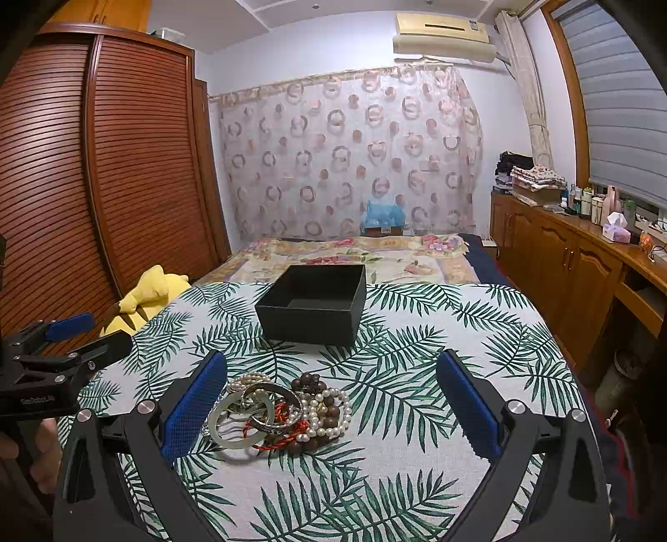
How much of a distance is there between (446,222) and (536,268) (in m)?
0.931

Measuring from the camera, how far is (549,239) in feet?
3.509

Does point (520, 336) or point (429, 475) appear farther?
point (520, 336)

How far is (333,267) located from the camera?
0.408 m

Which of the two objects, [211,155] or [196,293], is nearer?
[196,293]

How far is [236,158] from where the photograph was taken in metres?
2.091

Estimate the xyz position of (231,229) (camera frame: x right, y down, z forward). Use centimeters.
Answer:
(-102.1, -52.2, 243.4)

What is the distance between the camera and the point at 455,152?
5.719 ft

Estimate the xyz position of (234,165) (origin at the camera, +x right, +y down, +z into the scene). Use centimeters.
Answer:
(-92.1, -109.0, 212.6)

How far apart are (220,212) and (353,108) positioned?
5.068 feet

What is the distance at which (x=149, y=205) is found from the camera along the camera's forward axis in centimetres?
91.5

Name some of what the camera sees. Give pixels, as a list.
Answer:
- slatted wardrobe (104, 187)

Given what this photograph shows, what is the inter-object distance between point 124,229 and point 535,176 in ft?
7.319

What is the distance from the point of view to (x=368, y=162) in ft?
6.455

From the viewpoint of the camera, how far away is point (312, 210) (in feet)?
7.255

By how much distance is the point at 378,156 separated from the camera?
1.934 meters

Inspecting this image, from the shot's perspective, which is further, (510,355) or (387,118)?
(387,118)

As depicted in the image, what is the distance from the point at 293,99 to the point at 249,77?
548 millimetres
